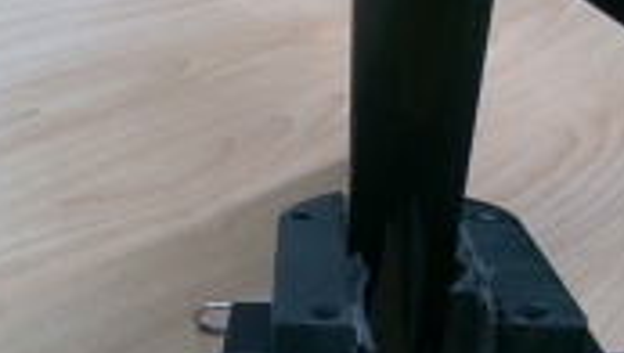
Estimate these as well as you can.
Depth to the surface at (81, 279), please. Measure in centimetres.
31.4 centimetres

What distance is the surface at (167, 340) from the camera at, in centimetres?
30.5 centimetres

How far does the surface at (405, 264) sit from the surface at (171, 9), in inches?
16.4 inches

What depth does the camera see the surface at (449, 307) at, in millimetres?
95 millimetres

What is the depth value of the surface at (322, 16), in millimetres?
531 millimetres

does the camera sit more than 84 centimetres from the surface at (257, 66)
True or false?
False

